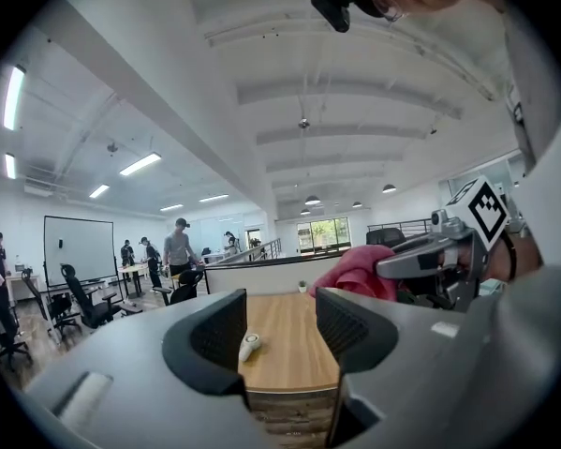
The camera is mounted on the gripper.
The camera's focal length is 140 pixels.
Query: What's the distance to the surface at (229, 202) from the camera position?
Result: 603.5 centimetres
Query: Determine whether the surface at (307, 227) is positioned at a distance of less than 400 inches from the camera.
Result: yep
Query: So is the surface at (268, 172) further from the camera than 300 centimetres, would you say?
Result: yep
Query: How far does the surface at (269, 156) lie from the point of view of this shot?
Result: 422.9 centimetres
